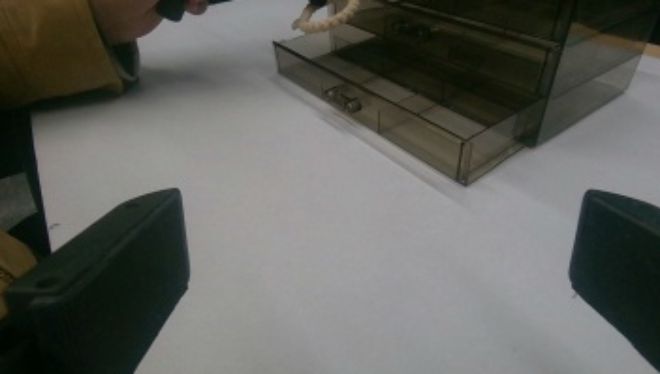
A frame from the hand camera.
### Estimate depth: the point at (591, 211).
8.3cm.

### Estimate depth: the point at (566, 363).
15.8cm.

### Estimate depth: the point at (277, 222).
22.8cm.

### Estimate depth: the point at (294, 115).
32.4cm.

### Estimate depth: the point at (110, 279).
6.4cm.

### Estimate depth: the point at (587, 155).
26.4cm.

